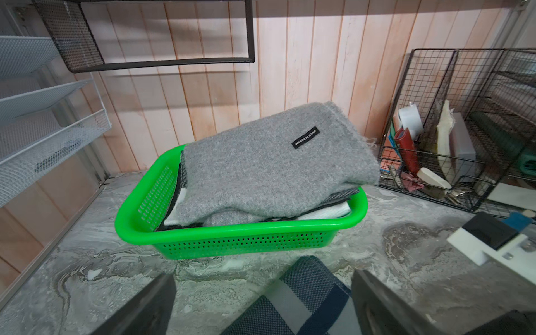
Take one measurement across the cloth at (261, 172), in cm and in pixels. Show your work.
Physical span ≈ 27.4 cm
Opposite edges: (185, 197), (364, 139)
Span in the image = √((364 - 185)² + (197 - 139)²) = 188 px
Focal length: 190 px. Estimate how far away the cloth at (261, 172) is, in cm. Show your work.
Depth = focal length × physical span / span in the image = 190 × 27.4 / 188 = 27.7 cm
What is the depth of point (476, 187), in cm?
37.3
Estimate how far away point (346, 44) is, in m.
0.492
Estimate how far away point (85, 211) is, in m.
0.421
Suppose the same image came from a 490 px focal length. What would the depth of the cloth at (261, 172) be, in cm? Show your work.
Depth = focal length × physical span / span in the image = 490 × 27.4 / 188 = 71.4 cm
